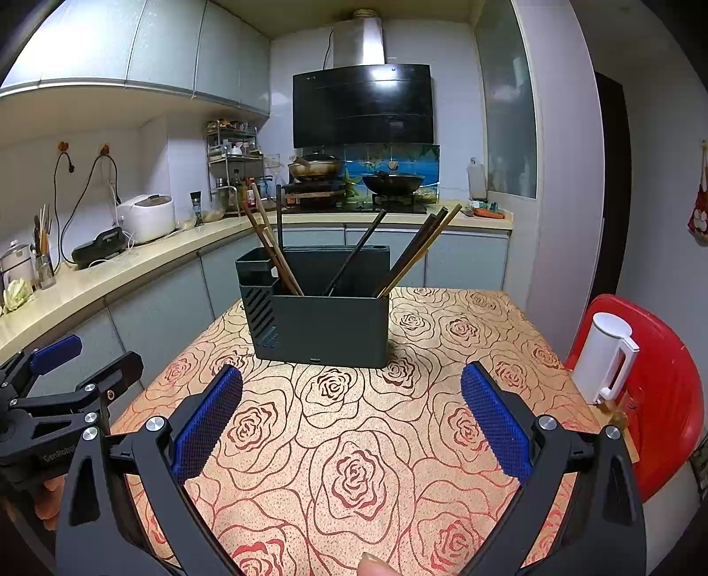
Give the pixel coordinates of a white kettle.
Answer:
[607,362]

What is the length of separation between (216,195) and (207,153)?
0.268 m

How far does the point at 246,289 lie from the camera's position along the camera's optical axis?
364 mm

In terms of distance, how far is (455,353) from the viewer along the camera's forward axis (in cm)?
40.7

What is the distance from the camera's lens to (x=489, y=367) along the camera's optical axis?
0.365 m

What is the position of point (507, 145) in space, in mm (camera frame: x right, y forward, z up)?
(738, 1001, 693)

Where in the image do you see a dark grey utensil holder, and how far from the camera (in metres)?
[319, 319], 0.364 metres

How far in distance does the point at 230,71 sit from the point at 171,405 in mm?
1636

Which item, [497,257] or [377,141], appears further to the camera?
[377,141]

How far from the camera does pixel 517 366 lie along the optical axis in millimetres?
358

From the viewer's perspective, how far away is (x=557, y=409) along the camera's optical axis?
262 mm

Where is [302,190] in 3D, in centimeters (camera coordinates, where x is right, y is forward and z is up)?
(-25.7, 132.4, 52.1)

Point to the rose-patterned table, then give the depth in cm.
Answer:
(354, 442), 26.7 cm

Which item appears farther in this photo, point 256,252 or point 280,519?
point 256,252

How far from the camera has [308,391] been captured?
13.59 inches

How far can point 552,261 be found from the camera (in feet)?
2.588

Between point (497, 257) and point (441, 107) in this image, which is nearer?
point (497, 257)

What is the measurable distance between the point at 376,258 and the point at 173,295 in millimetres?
752

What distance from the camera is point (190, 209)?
1.215 metres

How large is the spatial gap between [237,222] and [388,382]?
108.5cm

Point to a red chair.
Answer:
[655, 398]
